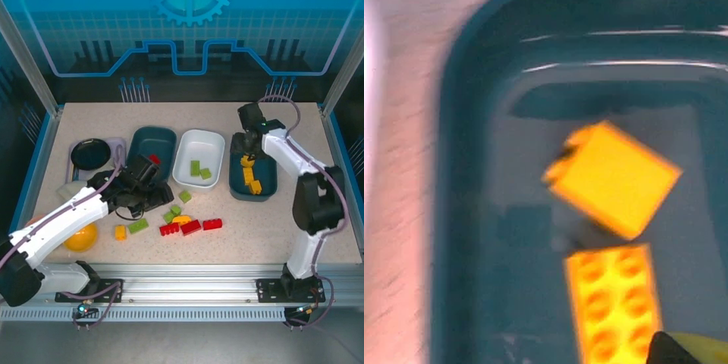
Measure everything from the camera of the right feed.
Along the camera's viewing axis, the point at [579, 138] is 22.8 centimeters out.
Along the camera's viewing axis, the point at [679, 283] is 24.6 centimeters out.
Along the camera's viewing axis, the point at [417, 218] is 24.4 centimeters out.
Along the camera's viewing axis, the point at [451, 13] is 25.2 centimeters out.
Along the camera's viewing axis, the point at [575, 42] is 23.8 centimeters out.
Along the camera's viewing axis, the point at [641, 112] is 25.1 centimeters out.
